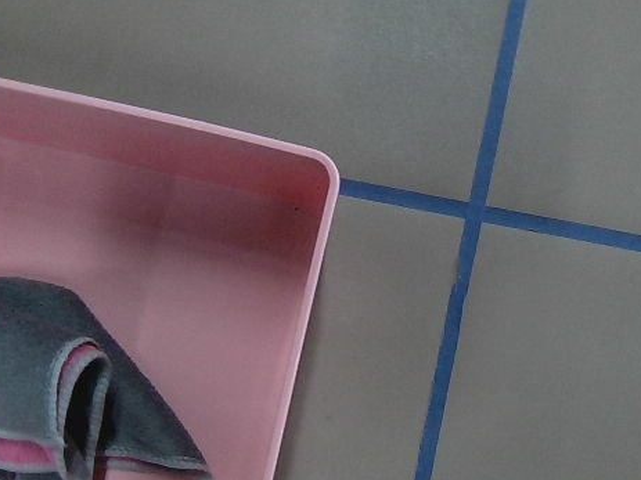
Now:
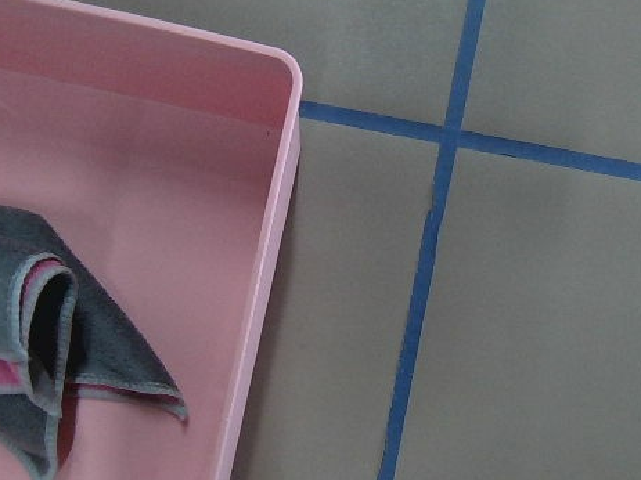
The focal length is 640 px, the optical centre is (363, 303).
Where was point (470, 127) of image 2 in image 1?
[494, 203]
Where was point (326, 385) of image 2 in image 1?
[351, 456]
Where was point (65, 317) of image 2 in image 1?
[98, 397]
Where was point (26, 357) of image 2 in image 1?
[62, 444]
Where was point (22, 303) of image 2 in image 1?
[59, 391]
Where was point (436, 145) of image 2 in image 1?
[461, 220]
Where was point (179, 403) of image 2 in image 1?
[207, 475]
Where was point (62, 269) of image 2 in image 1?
[98, 354]
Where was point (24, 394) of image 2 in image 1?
[57, 474]
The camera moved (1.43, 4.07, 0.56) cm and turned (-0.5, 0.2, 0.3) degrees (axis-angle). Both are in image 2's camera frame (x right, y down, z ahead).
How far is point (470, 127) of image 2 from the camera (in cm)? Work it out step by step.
Match in image 1: (494, 203)
Lens distortion: small
Without the rotation = (494, 203) rotated by (0.5, -0.2, -0.3) degrees = (491, 197)
Parallax in y = 197 - 127 = 70 px
Pixels from centre = 197 - 303 = -106 px
Depth = (focal length * move down - pixels from centre * move ahead) / parallax = (640 * 4.07 - (-106) * 0.56) / 70 = (2604.8 - (-59.36)) / 70 = 2664.16 / 70 = 38.1 cm
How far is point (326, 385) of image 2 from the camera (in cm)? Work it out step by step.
Match in image 1: (351, 456)
Lens distortion: small
Without the rotation = (351, 456) rotated by (0.5, -0.2, -0.3) degrees = (350, 450)
Parallax in y = 450 - 385 = 65 px
Pixels from centre = 450 - 303 = 147 px
Depth = (focal length * move down - pixels from centre * move ahead) / parallax = (640 * 4.07 - 147 * 0.56) / 65 = (2604.8 - 82.32) / 65 = 2522.48 / 65 = 38.8 cm
